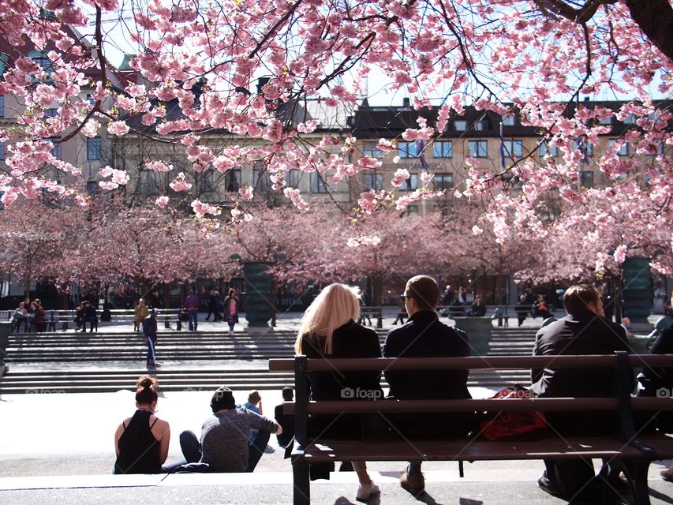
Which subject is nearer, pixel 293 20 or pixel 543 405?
pixel 543 405

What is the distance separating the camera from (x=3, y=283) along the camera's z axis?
45495 mm

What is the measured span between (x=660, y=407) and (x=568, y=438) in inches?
23.7

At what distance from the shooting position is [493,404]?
3.94 metres

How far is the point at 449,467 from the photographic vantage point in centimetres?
728

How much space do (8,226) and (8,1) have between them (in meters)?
35.1

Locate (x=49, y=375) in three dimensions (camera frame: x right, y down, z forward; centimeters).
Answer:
(-739, 316, 1836)

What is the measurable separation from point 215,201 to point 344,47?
3895 centimetres

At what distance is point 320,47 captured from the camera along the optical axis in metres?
7.12

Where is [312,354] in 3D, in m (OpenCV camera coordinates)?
(-0.15, 0.65, 4.49)

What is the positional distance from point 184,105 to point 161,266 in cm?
2729

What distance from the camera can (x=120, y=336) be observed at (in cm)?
2425

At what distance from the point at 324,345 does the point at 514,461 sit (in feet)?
18.4

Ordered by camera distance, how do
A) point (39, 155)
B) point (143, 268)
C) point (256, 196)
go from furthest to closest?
point (256, 196) > point (143, 268) > point (39, 155)

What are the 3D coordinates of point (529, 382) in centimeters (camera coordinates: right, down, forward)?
(461, 311, 1693)

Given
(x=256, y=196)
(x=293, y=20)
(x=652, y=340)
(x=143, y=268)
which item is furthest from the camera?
(x=256, y=196)

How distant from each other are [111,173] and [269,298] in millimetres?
14764

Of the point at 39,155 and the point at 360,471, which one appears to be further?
the point at 39,155

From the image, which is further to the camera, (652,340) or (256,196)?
(256,196)

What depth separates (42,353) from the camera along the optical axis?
22087 mm

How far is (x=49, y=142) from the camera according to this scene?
341 inches

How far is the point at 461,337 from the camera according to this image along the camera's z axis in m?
4.56

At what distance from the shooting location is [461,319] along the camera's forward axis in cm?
1882
